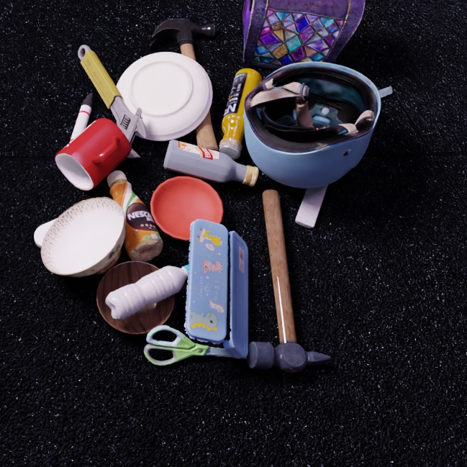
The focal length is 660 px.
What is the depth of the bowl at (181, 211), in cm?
111.0
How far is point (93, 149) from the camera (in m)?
1.054
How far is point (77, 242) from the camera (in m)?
0.993
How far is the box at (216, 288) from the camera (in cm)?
101.4
